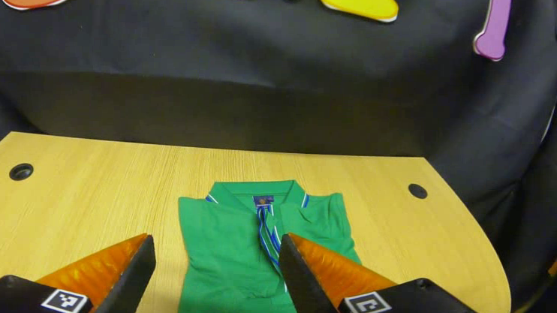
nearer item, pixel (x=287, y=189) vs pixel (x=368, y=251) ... pixel (x=368, y=251)
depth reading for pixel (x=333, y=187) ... 43.2 cm
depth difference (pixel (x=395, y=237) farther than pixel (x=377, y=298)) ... 30.2 cm
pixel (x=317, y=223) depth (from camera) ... 34.9 cm
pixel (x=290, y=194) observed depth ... 38.0 cm
